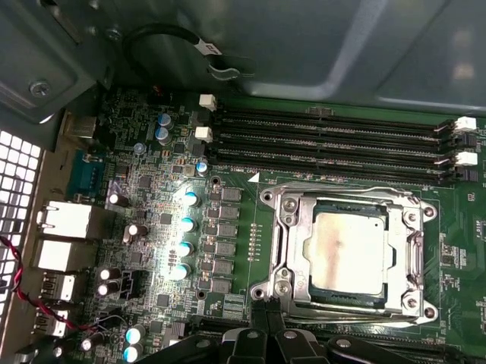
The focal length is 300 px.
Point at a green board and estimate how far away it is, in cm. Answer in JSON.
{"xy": [235, 227], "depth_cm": 17.3}
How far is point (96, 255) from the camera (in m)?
0.175
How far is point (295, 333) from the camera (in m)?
0.114
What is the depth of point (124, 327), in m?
0.168
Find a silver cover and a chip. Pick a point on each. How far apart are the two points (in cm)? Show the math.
Silver cover: pixel (414, 254), depth ≈ 16.5 cm
Chip: pixel (351, 252), depth ≈ 16.5 cm
Gap in the image plane ≈ 3.5 cm
Depth gap = 16.5 − 16.5 = 0.0 cm
Total distance = √(gap in the image plane² + depth gap²) = √(3.5² + 0.0²) = 3.5 cm
